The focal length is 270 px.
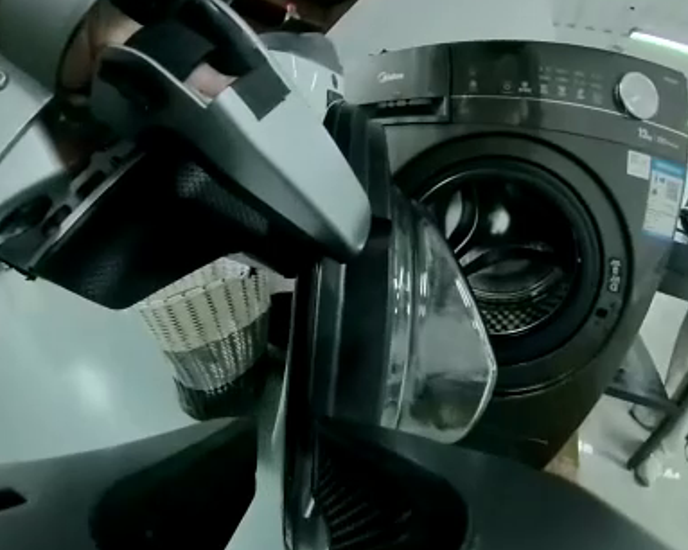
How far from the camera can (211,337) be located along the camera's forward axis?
1.871 feet

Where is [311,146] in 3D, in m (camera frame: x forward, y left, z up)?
(0.099, 0.011, 0.050)

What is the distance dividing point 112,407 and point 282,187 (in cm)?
109.8

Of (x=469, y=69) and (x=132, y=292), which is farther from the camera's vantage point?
(x=469, y=69)

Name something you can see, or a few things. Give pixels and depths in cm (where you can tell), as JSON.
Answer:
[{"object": "drum", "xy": [525, 248], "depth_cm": 81.3}, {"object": "washing machine", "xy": [588, 115]}]

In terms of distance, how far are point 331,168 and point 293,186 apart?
0.020 meters

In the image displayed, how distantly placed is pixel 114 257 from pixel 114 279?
0.41 inches

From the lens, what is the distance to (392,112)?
0.450 metres

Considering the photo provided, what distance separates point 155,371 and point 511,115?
1192 mm

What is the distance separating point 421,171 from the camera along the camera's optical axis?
18.46 inches

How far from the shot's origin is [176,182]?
0.086 m

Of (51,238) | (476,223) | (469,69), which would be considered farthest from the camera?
(476,223)

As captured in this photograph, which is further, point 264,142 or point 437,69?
point 437,69

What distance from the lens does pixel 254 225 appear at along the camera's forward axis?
10.9 centimetres

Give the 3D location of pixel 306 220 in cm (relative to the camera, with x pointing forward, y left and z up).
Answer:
(10.6, 1.4, 2.2)

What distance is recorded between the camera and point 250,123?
0.079m

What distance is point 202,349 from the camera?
564 mm

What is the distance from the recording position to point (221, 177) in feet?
0.287
